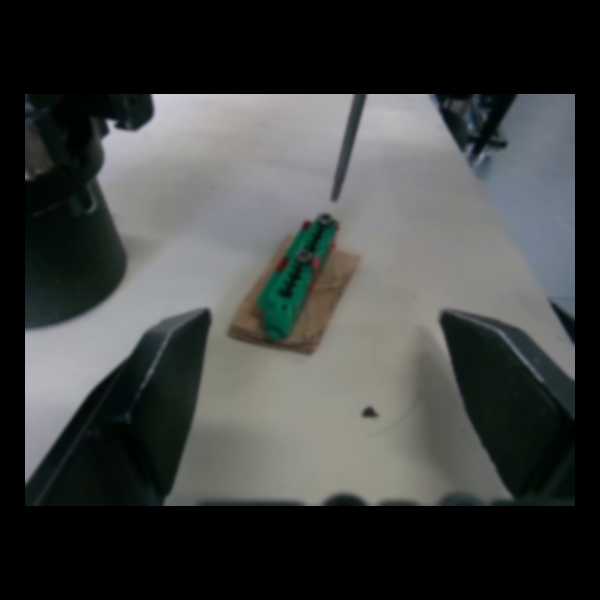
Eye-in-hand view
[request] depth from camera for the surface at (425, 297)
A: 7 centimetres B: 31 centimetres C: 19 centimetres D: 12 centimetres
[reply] D
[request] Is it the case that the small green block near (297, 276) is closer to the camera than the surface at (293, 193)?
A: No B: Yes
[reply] B
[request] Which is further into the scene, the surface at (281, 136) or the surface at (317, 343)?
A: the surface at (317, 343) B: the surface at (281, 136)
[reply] B
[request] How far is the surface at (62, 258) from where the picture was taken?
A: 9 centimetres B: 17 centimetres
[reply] A
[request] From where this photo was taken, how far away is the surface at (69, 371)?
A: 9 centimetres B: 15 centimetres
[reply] A
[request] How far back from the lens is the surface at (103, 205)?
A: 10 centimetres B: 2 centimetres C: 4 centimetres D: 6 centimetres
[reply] A
